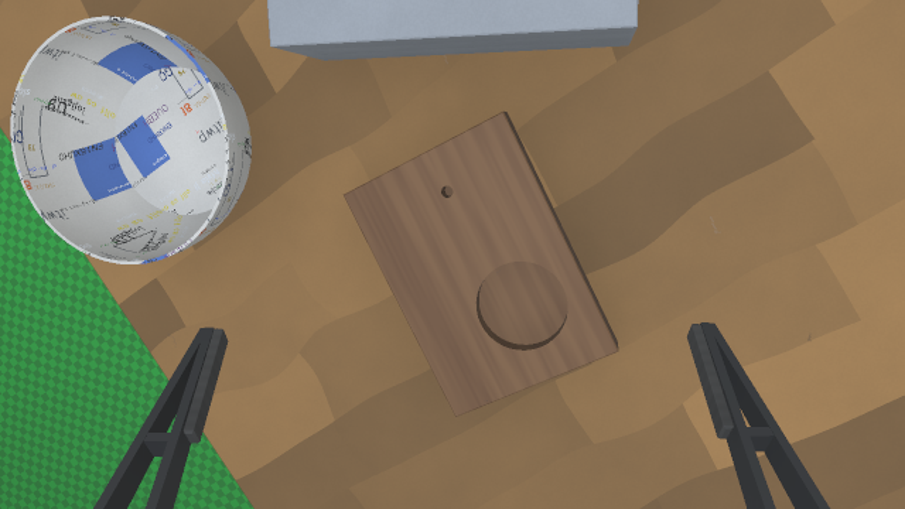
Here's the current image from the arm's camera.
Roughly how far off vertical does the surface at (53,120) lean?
14°
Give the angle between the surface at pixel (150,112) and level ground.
0°
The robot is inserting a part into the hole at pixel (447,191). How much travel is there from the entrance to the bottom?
0.7 centimeters
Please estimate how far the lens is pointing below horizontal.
75°
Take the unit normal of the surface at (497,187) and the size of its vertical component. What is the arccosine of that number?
0°
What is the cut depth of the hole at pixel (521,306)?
0.7 centimeters
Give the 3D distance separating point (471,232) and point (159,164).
14.0 centimeters
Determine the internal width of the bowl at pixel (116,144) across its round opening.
8.8 centimeters
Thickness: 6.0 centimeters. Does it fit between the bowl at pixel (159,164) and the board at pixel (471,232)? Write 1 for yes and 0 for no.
0
